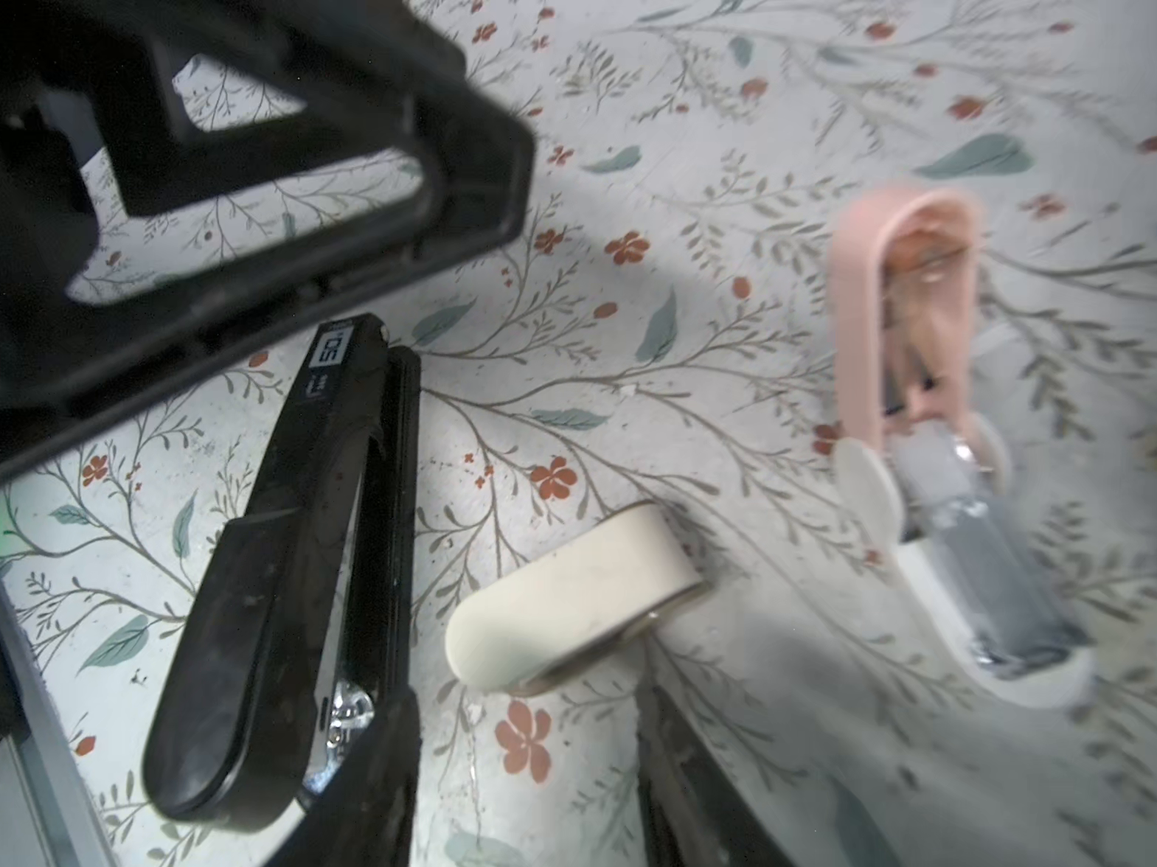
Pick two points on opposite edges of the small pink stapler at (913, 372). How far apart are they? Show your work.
Real size ≈ 10.7 cm
Edge pixels: (867, 194), (998, 696)
Apparent size = √((998 − 867)² + (696 − 194)²) = 519 px
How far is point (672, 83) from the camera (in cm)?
23.5
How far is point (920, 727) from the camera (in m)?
0.118
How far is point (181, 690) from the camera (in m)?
0.110
